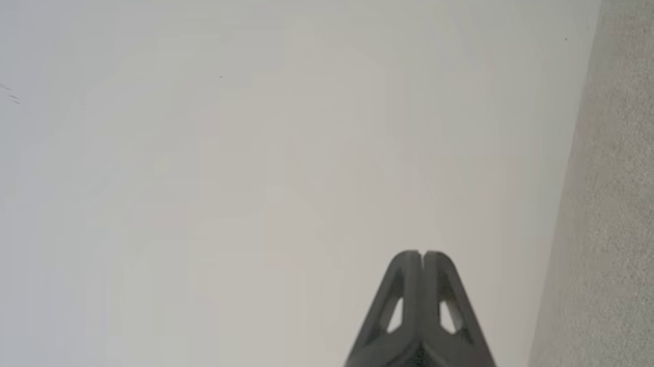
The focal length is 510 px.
**Question:** What's the distance to the surface at (207, 323) from the camera position?
**Answer:** I'd say 27.3 inches.

**Question:** How much distance separates the camera from the surface at (214, 63)?
**Answer:** That's 22.1 inches.

**Question:** Estimate, in the real 3D scene, the distance from the surface at (219, 107) to the surface at (207, 323).
**Answer:** approx 11.3 inches

**Question:** What's the z-distance of the surface at (219, 107) from the camera?
**Answer:** Roughly 22.8 inches from the viewpoint.

**Question:** Find the depth of the surface at (70, 202).
**Answer:** Around 24.5 inches.

